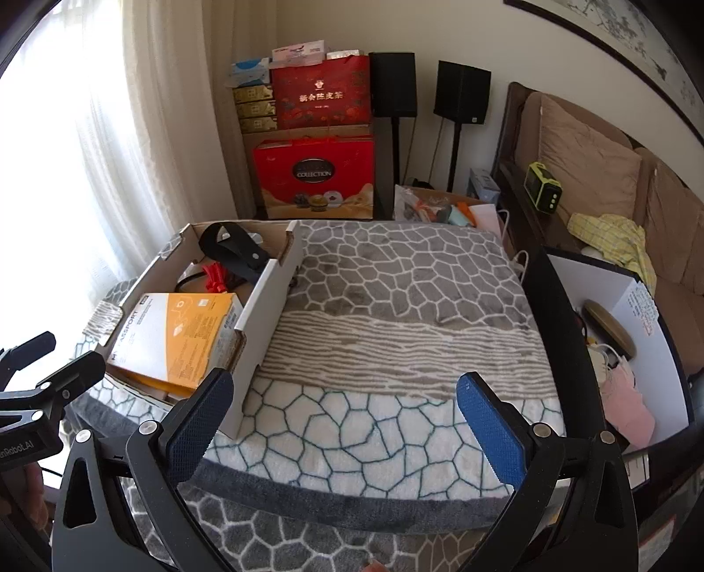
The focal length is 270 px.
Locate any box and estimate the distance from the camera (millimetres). [264, 317], 254 millimeters
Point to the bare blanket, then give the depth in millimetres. [396, 308], 304 millimeters
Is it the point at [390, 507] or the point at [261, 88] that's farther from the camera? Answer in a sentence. The point at [261, 88] is the farther one.
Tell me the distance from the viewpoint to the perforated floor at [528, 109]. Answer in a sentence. I don't see any perforated floor in this image.
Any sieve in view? No.
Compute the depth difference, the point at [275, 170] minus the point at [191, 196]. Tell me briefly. Approximately 177 millimeters.
